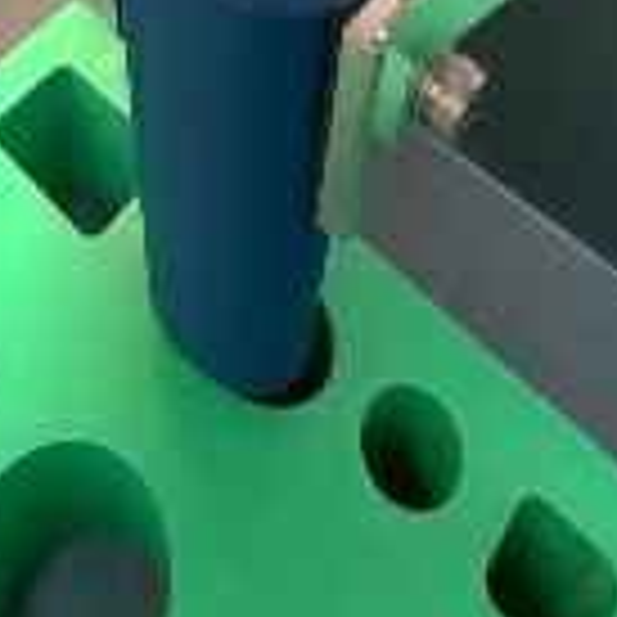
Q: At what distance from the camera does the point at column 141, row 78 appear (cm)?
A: Maybe 13.3 centimeters.
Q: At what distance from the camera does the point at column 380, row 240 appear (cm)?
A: Maybe 27.8 centimeters.
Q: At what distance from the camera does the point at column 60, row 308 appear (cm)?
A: Maybe 19.3 centimeters.
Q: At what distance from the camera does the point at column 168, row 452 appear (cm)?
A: Maybe 18.1 centimeters.
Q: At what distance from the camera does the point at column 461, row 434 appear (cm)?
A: Maybe 19.4 centimeters.
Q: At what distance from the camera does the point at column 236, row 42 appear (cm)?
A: Maybe 11.7 centimeters.
